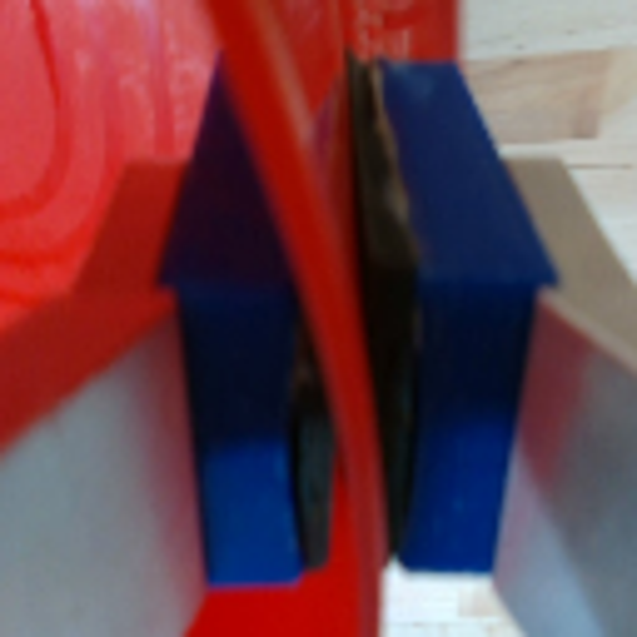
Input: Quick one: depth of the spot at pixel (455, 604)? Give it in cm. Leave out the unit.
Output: 51.5
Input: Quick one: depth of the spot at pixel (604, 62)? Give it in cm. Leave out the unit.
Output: 29.1
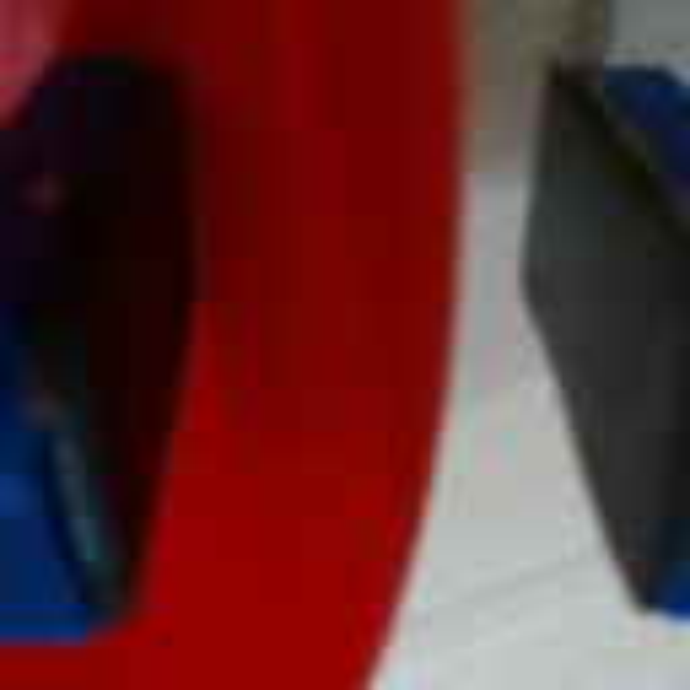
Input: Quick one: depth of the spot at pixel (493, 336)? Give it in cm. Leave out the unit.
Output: 8.7
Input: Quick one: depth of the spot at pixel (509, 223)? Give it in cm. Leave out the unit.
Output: 7.9
